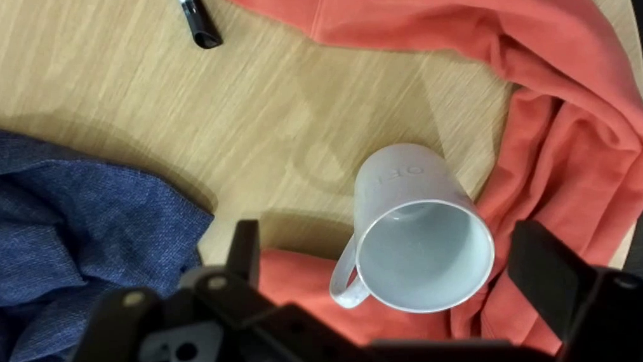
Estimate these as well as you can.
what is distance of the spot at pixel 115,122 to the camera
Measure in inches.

approx. 15.9 inches

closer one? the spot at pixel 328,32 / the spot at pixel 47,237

the spot at pixel 328,32

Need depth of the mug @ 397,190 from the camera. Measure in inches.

approx. 12.3 inches

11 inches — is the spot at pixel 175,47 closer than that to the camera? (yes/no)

no

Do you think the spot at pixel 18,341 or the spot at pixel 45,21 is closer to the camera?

the spot at pixel 45,21

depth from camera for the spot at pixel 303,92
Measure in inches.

approx. 15.2 inches

